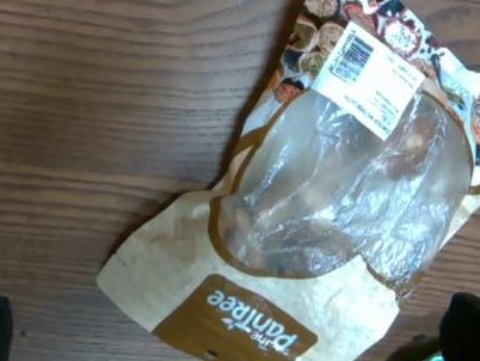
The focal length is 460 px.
Before I do anything, I need to know how wide the white label near (368, 80) is. Give it in metres.
Answer:
0.044 m
Let me know the depth of the bag near (265, 274). Give it in metres.
Answer:
0.221 m
